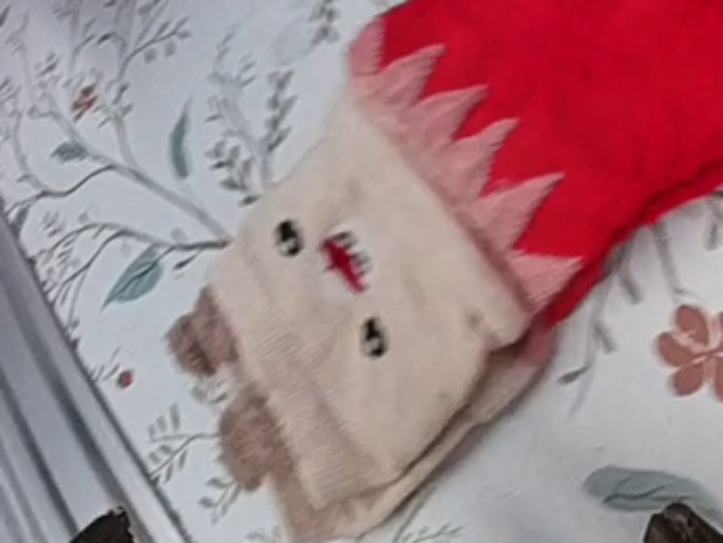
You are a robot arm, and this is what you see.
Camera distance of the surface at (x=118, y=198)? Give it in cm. The depth is 24 cm.
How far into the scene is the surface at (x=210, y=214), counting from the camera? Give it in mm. 207 mm, roughly.
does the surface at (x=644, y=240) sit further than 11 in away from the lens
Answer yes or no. no
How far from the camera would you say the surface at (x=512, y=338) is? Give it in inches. Around 5 in.
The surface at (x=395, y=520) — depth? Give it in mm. Approximately 152 mm.
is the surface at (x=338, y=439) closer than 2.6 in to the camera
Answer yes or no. no
